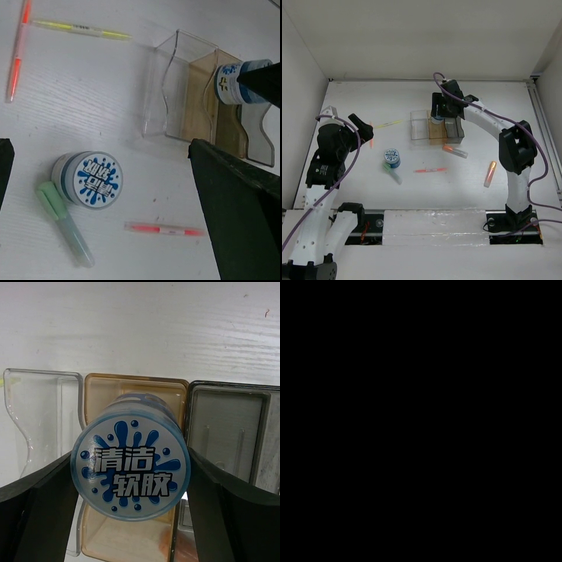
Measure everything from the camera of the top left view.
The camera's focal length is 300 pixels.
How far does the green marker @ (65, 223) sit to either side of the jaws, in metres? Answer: Around 0.052 m left.
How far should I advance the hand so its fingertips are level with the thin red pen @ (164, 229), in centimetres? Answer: Roughly 6.2 cm.
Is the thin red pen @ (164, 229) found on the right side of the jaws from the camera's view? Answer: Yes
